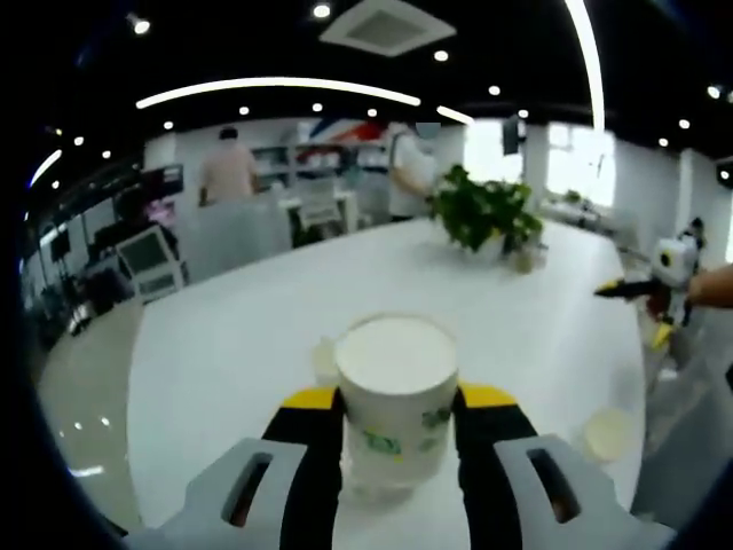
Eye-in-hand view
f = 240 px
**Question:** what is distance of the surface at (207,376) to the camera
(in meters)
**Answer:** 0.331 meters.

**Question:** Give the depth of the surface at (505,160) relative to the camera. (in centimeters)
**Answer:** 452.0 centimeters.

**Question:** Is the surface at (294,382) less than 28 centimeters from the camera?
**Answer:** No.

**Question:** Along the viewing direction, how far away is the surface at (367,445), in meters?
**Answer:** 0.092 meters.

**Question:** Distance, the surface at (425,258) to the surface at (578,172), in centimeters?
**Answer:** 504.8 centimeters.

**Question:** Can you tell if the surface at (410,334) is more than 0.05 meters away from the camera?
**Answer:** Yes.

